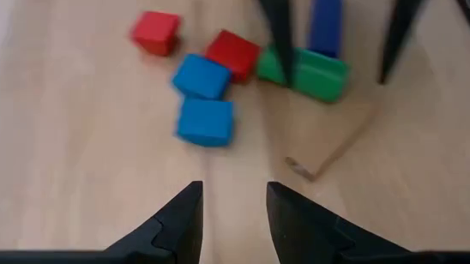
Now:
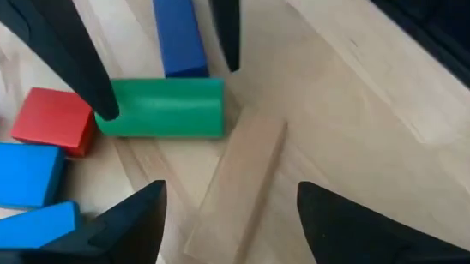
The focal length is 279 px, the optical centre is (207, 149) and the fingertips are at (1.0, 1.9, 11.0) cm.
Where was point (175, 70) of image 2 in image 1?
[317, 48]
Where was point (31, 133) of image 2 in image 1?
[216, 56]
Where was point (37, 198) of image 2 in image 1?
[212, 94]
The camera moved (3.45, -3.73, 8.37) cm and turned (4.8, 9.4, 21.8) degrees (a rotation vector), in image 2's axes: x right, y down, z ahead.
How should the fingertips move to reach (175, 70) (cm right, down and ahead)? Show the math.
Same point in image 1: (317, 48)
Lens distortion: small
Without the rotation = (317, 48) rotated by (-4.8, -9.4, -21.8) degrees = (228, 54)
Parallax in x = 228 − 175 = 53 px
Pixels from centre = 228 − 207 = 21 px
Depth = (focal length × move right − pixels from centre × move ahead) ÷ parallax = (279 × 3.45 − 21 × 8.37) ÷ 53 = (962.55 − 175.77) ÷ 53 = 786.78 ÷ 53 = 14.8 cm
Right of the camera = (x − centre x) × depth ÷ focal length = (175 − 207) × 14.8 ÷ 279 = -1.7 cm
Down from the camera = (y − centre y) × depth ÷ focal length = (70 − 149) × 14.8 ÷ 279 = -4.2 cm
From the fingertips = (right, down, depth) − fingertips = (-1.7, -4.2, 14.8) − (1.0, 1.9, 11.0) = (-2.7, -6.1, 3.8) cm
Between the fingers? no
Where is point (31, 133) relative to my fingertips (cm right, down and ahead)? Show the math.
Same point in image 1: (216, 56)
Lens distortion: small
Without the rotation = (216, 56) rotated by (-4.8, -9.4, -21.8) degrees = (141, 91)
Parallax in x = 141 − 31 = 110 px
Pixels from centre = 141 − 207 = -66 px
Depth = (focal length × move right − pixels from centre × move ahead) ÷ parallax = (279 × 3.45 − (-66) × 8.37) ÷ 110 = (962.55 − (-552.42)) ÷ 110 = 1514.97 ÷ 110 = 13.8 cm
Right of the camera = (x − centre x) × depth ÷ focal length = (31 − 207) × 13.8 ÷ 279 = -8.7 cm
Down from the camera = (y − centre y) × depth ÷ focal length = (133 − 149) × 13.8 ÷ 279 = -0.8 cm
From the fingertips = (right, down, depth) − fingertips = (-8.7, -0.8, 13.8) − (1.0, 1.9, 11.0) = (-9.7, -2.7, 2.8) cm
Between the fingers? no
